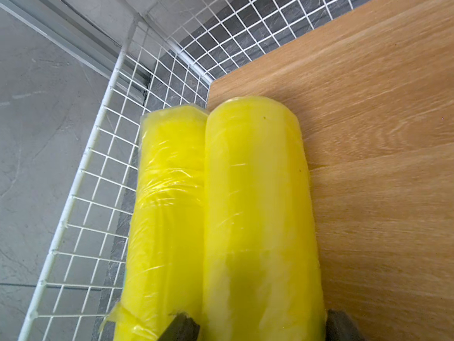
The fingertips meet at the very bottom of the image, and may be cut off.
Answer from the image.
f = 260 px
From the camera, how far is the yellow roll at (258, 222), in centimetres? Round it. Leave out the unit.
9
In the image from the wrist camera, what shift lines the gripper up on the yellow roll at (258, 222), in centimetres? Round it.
0 left / 3 up
